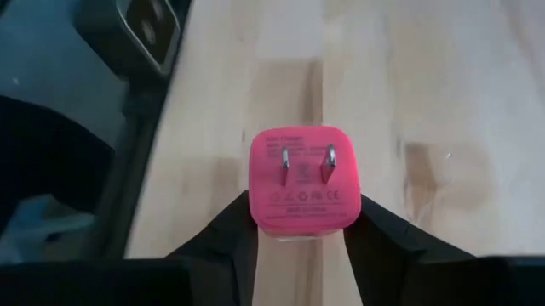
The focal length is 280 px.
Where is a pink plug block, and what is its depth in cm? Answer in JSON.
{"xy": [305, 201], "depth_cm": 8.3}
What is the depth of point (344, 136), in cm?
9.2
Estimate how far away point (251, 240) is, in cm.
8.1
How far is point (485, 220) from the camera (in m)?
0.132
